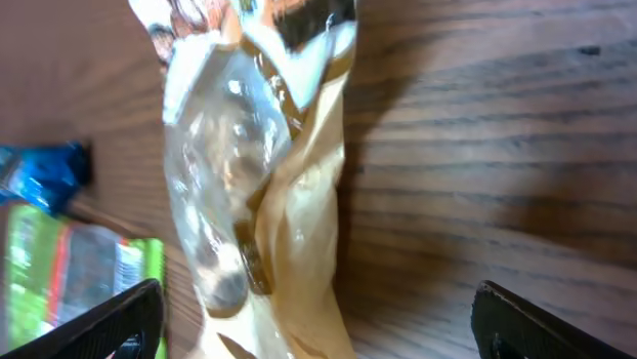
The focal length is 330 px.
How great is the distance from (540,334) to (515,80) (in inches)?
3.07

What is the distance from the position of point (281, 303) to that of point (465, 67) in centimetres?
10.8

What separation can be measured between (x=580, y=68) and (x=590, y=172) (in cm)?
3.2

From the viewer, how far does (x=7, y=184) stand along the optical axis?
25.9 cm

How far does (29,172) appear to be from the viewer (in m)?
0.243

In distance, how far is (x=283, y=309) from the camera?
125 mm

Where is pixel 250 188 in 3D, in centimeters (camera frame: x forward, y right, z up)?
(11.4, -2.3, -0.3)

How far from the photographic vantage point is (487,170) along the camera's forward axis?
117 mm

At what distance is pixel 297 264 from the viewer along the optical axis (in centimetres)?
12.7

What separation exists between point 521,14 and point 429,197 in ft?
0.222

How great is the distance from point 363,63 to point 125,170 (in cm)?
20.0

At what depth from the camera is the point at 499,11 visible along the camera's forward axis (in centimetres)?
10.7

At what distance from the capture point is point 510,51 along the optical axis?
0.107 m

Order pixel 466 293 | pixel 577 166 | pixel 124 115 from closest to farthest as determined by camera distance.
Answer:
pixel 577 166 < pixel 466 293 < pixel 124 115

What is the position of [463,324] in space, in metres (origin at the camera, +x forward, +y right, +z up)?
(0.130, 0.057, -0.057)

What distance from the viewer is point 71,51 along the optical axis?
26.2 cm

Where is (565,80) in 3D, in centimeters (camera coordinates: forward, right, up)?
(10.1, 7.6, 3.0)

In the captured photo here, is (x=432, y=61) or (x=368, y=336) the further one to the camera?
(x=368, y=336)

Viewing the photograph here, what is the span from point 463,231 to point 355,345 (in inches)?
3.08

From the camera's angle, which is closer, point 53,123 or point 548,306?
point 548,306

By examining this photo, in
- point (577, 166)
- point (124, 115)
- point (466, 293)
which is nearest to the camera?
point (577, 166)

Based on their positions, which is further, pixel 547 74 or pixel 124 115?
pixel 124 115

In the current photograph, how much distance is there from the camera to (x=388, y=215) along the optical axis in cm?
14.0
